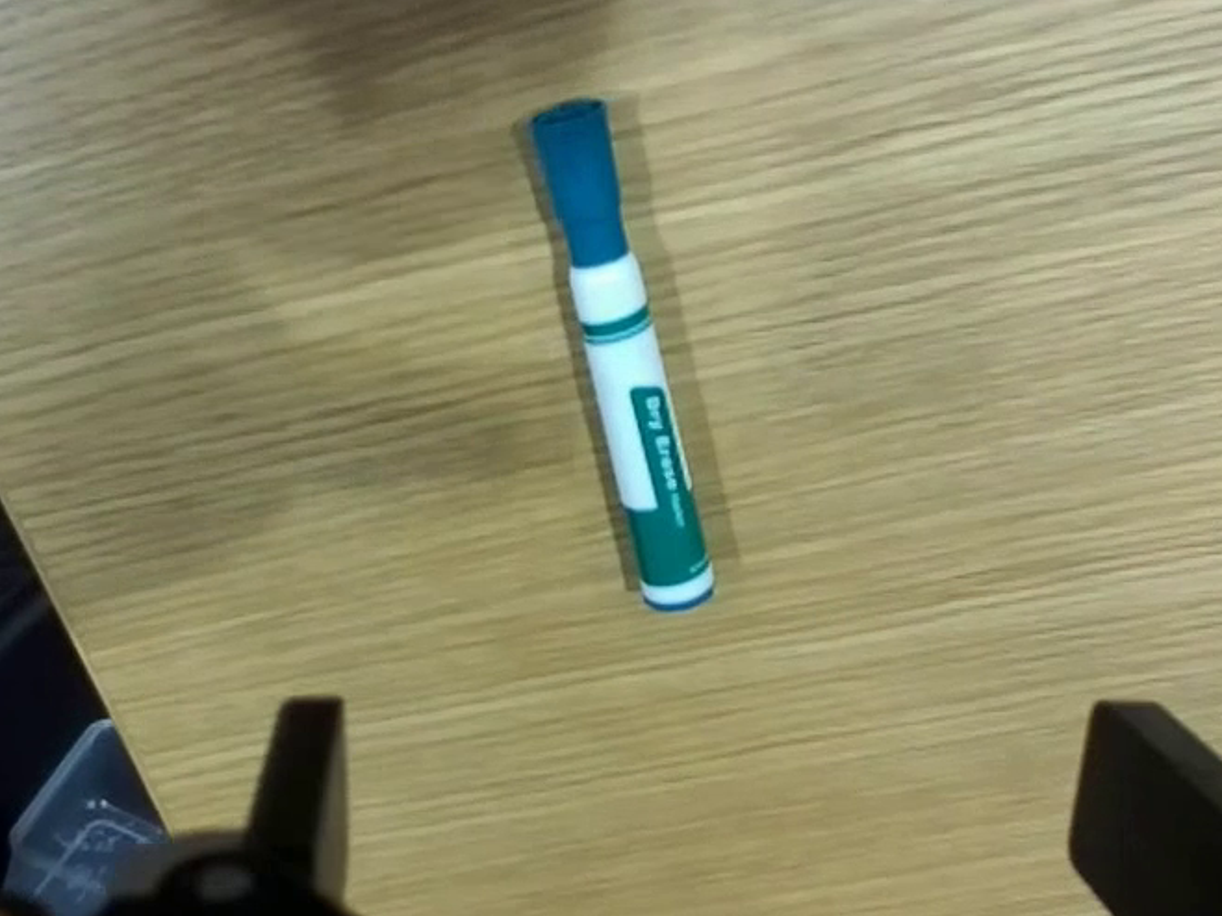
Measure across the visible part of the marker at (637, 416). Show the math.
True size ≈ 13.6 cm
Endpoints: (565, 104), (681, 608)
Apparent size = √((681 - 565)² + (608 - 104)²) = 517 px
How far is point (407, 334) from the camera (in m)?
0.350
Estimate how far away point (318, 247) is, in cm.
33.8
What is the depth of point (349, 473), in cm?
37.2
